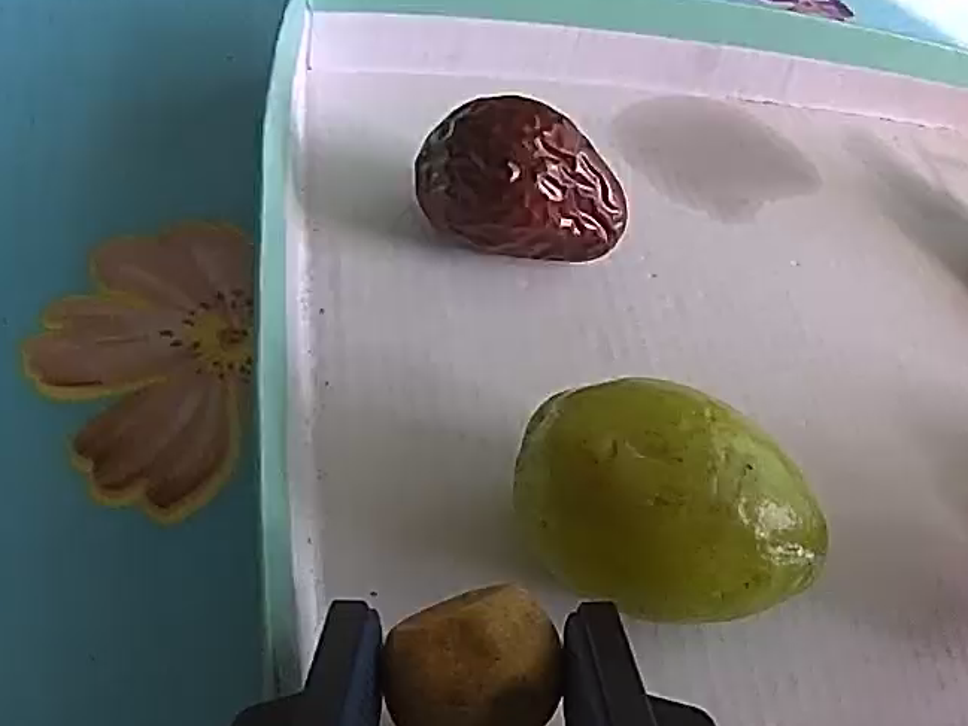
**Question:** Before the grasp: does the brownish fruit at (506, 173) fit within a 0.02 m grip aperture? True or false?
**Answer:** False.

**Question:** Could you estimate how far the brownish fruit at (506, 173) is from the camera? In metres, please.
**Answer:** Approximately 0.175 m.

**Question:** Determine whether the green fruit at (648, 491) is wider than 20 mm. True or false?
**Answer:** True.

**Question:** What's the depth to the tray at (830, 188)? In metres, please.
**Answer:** Looks like 0.237 m.

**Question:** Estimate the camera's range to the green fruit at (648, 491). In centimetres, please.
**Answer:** Looks like 13.1 cm.

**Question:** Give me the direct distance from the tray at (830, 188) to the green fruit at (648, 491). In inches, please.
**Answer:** 5.9 in

